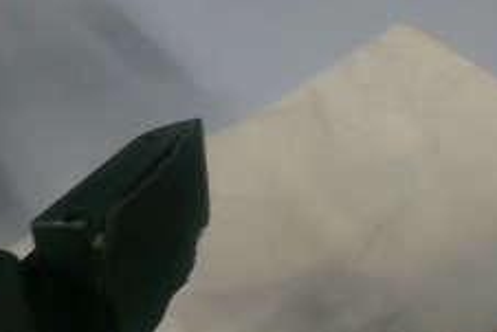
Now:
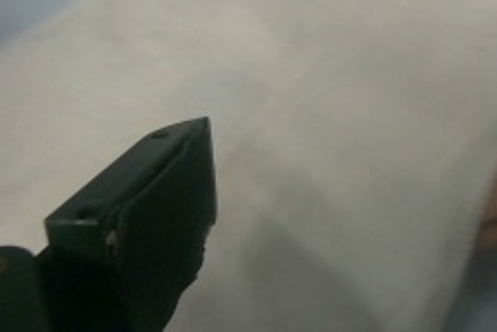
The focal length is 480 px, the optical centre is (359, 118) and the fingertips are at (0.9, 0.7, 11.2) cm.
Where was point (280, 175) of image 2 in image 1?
[432, 224]
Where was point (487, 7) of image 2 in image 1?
out of view
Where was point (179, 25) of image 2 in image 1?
[361, 121]
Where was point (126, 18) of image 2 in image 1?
[327, 111]
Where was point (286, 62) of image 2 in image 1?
[431, 156]
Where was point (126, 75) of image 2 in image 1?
[330, 148]
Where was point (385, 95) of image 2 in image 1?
[493, 186]
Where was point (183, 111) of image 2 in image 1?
[367, 177]
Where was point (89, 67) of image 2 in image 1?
[307, 138]
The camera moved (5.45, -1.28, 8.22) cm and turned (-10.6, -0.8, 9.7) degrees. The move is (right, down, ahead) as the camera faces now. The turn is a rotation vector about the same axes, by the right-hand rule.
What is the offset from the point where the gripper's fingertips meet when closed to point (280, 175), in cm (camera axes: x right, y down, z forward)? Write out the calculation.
Match in image 1: (432, 224)
Lens distortion: small
With the camera's turn undone = (432, 224) rotated by (10.6, 0.8, -9.7) degrees = (446, 120)
Parallax in x = 446 - 280 = 166 px
Pixels from centre = 446 - 359 = 87 px
Depth = (focal length × move right - pixels from centre × move ahead) / parallax = (480 × 5.45 - 87 × 8.22) / 166 = (2616 - 715.14) / 166 = 1900.86 / 166 = 11.5 cm
Right of the camera = (x - centre x) × depth / focal length = (280 - 359) × 11.5 / 480 = -1.9 cm
Down from the camera = (y - centre y) × depth / focal length = (175 - 118) × 11.5 / 480 = 1.4 cm
From the fingertips = (right, down, depth) - fingertips = (-1.9, 1.4, 11.5) - (0.9, 0.7, 11.2) = (-2.8, 0.7, 0.3) cm
Between the fingers? maybe
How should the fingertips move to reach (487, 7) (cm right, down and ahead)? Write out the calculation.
Match in image 1: out of view, so can't triangulate
Estimated depth ≈ 13.4 cm
Right of the camera = (x - centre x) × depth / focal length = (487 - 359) × 13.4 / 480 = 3.6 cm
Down from the camera = (y - centre y) × depth / focal length = (7 - 118) × 13.4 / 480 = -3.1 cm
From the fingertips = (right, down, depth) - fingertips = (3.6, -3.1, 13.4) - (0.9, 0.7, 11.2) = (2.7, -3.8, 2.2) cm
Between the fingers? no
